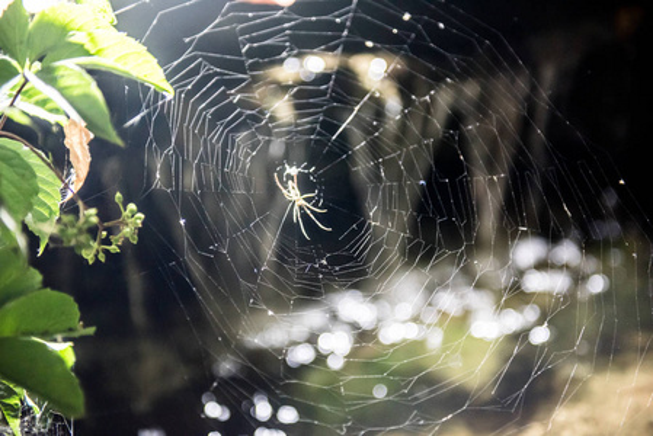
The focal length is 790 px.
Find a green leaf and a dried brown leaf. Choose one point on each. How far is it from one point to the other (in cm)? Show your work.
Green leaf: pixel (44, 201), depth ≈ 31.5 cm
Dried brown leaf: pixel (77, 153), depth ≈ 30.8 cm
Gap in the image plane ≈ 2.4 cm
Depth gap = 31.5 - 30.8 = 0.7 cm
Straight-line distance = sqrt(gap in the image plane^2 + depth gap^2) = sqrt(2.4^2 + 0.7^2) = 2.5 cm
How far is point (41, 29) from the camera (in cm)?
25.1
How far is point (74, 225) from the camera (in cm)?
25.2
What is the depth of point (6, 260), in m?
0.24
